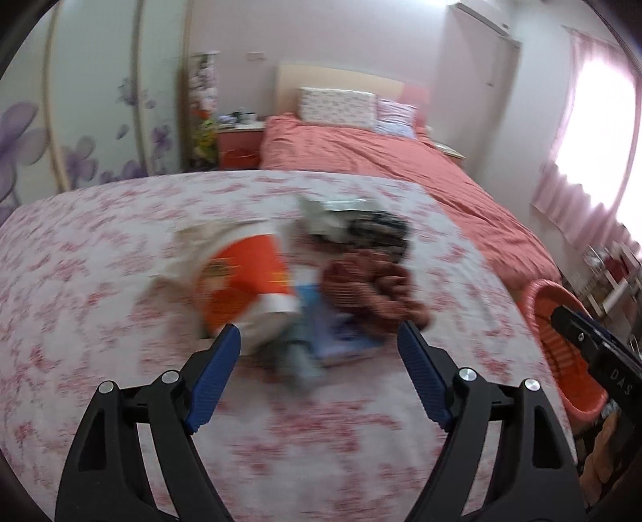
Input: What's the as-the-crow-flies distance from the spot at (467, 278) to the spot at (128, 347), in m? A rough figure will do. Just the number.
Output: 0.38
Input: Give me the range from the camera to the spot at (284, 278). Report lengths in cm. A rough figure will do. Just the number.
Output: 17
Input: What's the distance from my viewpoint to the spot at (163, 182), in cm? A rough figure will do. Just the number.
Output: 37
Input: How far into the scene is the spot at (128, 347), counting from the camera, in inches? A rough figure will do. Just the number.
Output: 6
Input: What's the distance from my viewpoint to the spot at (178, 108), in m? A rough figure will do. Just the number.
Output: 1.64
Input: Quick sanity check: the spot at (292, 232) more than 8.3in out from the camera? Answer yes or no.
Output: yes
